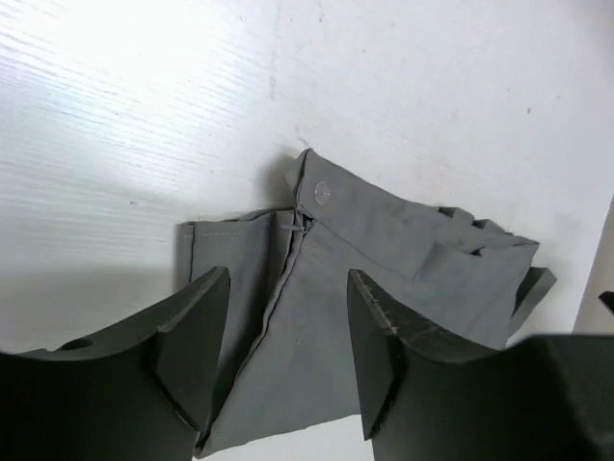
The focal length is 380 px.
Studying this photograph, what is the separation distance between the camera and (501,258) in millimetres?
423

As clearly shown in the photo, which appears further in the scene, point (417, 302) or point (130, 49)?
point (417, 302)

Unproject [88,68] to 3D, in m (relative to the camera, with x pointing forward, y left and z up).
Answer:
(0.178, 0.105, 0.077)

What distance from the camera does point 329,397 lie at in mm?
311

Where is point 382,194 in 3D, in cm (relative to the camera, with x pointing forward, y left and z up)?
(28.5, -5.6, 2.7)

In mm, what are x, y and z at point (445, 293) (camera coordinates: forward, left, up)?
(374, -137, -62)

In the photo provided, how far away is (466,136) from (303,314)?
239 mm

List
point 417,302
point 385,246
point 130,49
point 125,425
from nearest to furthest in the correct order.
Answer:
point 125,425, point 130,49, point 385,246, point 417,302

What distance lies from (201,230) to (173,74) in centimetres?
8.7

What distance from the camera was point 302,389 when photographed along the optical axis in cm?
28.9

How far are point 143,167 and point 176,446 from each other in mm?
154

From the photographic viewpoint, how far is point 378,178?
310 millimetres

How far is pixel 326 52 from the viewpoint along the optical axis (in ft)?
0.84

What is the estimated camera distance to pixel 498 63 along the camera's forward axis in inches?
14.82

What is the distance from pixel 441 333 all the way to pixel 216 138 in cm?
18.1

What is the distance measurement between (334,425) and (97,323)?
240mm

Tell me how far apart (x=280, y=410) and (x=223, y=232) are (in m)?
0.15

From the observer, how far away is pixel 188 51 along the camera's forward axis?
0.671 ft

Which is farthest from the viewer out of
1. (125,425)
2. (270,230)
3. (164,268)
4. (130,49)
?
(270,230)

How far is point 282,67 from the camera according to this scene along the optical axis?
240mm

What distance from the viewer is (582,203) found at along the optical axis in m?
0.58

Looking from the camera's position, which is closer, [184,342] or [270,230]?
[184,342]

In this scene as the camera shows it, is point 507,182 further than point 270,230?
Yes
